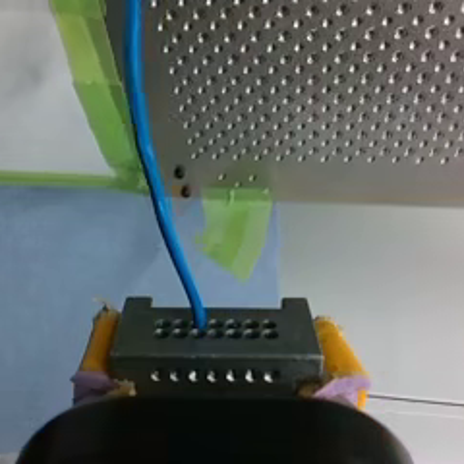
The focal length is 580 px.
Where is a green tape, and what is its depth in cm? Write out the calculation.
Location: (236, 207)
Endpoints: (228, 270), (239, 189)
Size in pixels = √((239 - 228)² + (270 - 189)²) = 82 px
Real size ≈ 8.2 cm
Distance = focal length · real size / size in pixels = 580 · 8.2 / 82 = 58.0 cm
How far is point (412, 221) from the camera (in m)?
0.87
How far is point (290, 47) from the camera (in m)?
0.43
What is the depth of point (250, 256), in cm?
58.8
